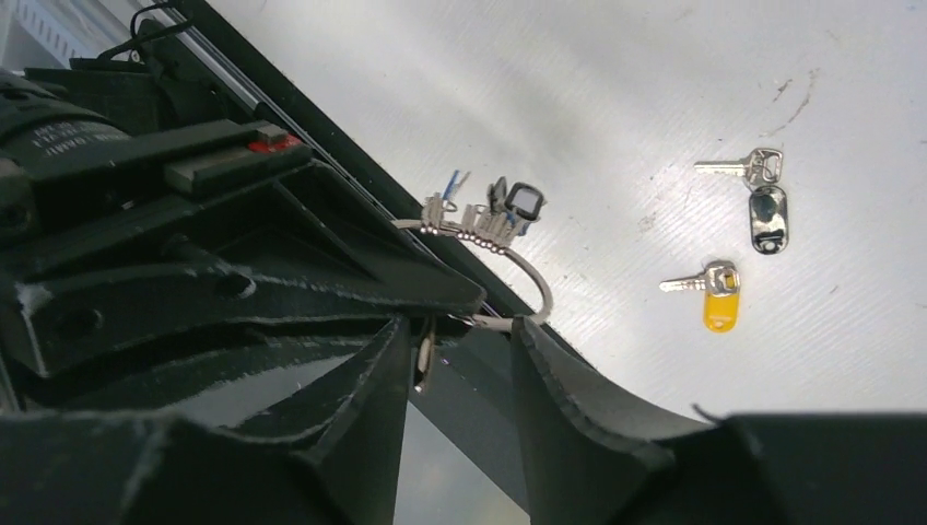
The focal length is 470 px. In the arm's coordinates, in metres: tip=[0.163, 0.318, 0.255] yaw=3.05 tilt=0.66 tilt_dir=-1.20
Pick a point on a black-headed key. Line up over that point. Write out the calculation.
Black-headed key: pixel (767, 213)
Spot straight below the gripper: (477, 303)
Gap right in the picture: about 0.139 m
Gap up in the picture: about 0.001 m
Picture right, in the arm's axes = (cos(yaw), sin(yaw)) = (cos(3.05), sin(3.05)) = (-0.996, 0.091)
Picture up, in the arm's axes = (-sin(yaw), cos(yaw)) = (-0.091, -0.996)
Move = gap right * picture right + gap up * picture up = 0.139 * (-0.996, 0.091) + 0.001 * (-0.091, -0.996) = (-0.139, 0.012) m
Target = tip + move = (0.163, 0.318) + (-0.139, 0.012) = (0.024, 0.330) m
Length of the move = sqrt((-0.139)^2 + 0.012^2) = 0.140 m
Lined up before the move (within 0.02 m)? 0.140 >= 0.02, so no
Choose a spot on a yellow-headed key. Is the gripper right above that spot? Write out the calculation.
Yellow-headed key: pixel (718, 304)
Spot straight below the gripper: (477, 303)
Gap right in the picture: about 0.119 m
Gap up in the picture: about -0.068 m
Picture right, in the arm's axes = (cos(yaw), sin(yaw)) = (cos(3.05), sin(3.05)) = (-0.996, 0.091)
Picture up, in the arm's axes = (-sin(yaw), cos(yaw)) = (-0.091, -0.996)
Move = gap right * picture right + gap up * picture up = 0.119 * (-0.996, 0.091) + (-0.068) * (-0.091, -0.996) = (-0.112, 0.079) m
Target = tip + move = (0.163, 0.318) + (-0.112, 0.079) = (0.051, 0.397) m
Length of the move = sqrt((-0.112)^2 + 0.079^2) = 0.137 m
Lined up (within 0.02 m)? 0.137 >= 0.02, so no
